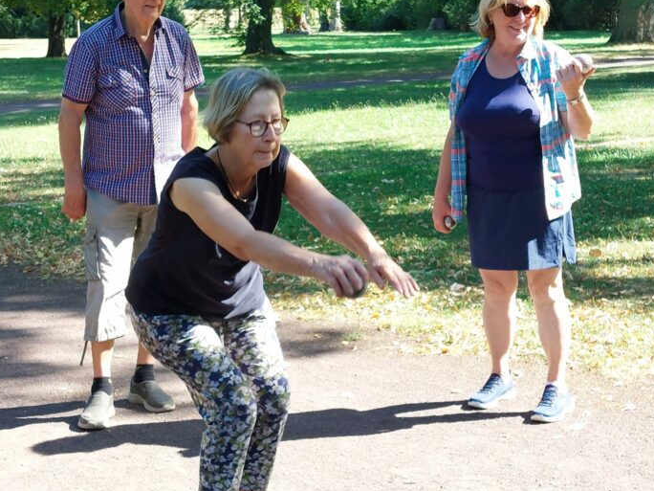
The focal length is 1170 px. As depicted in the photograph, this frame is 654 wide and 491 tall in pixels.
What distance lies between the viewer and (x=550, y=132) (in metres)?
5.12

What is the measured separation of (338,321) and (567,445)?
248 centimetres

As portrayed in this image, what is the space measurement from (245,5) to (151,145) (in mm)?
32249

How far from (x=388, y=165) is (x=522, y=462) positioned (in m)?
8.70

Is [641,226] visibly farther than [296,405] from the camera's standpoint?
Yes

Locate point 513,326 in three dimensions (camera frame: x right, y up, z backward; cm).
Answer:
(89, -39, -556)

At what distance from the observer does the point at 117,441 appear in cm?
518

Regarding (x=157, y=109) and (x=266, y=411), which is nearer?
(x=266, y=411)

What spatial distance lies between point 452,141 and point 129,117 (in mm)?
1481

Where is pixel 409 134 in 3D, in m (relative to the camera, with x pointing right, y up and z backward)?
(1.15, 1.54, -16.22)

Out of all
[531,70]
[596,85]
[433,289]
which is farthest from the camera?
[596,85]

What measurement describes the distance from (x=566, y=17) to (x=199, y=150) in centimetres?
6040

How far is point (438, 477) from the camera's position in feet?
15.3

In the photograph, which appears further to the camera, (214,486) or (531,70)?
(531,70)

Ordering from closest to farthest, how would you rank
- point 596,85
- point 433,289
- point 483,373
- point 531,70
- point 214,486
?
1. point 214,486
2. point 531,70
3. point 483,373
4. point 433,289
5. point 596,85

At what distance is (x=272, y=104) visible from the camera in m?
3.53

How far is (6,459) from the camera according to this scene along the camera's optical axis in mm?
4983

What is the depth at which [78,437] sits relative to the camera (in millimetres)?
5239

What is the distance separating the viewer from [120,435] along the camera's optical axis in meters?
5.26

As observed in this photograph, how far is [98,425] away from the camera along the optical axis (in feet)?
17.4

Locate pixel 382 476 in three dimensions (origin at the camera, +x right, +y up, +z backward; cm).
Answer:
(22, -92, -471)

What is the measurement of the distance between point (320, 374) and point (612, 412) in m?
1.57

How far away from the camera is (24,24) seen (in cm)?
7286
